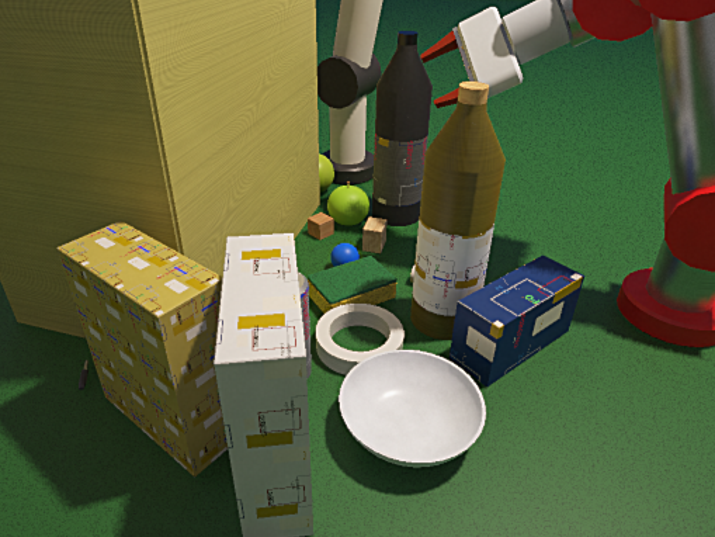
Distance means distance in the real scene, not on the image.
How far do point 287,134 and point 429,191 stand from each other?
0.282 metres

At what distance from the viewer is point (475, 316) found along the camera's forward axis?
599 millimetres

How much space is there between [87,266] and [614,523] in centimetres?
52.1

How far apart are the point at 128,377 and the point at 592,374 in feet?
1.696

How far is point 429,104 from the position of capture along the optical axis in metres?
0.834

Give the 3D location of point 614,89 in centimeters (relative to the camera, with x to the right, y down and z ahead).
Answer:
(79.7, -55.7, 166.6)

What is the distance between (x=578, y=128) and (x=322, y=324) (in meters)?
1.008

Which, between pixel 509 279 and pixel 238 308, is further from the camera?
pixel 509 279

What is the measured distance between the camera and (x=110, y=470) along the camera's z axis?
523 millimetres

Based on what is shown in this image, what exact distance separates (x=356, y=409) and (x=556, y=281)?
0.932 feet

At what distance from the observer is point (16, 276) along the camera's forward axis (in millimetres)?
649

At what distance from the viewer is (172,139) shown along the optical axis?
50.0cm

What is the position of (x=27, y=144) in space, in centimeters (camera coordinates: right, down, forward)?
(-33.7, -12.7, 52.8)

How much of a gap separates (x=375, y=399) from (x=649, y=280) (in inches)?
16.14

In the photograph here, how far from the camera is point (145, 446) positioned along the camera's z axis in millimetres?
547

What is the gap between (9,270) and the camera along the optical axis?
0.646m

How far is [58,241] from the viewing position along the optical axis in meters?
0.593

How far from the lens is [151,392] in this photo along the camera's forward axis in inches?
19.43

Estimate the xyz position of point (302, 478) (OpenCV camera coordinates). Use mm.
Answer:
(-44, 167, 430)
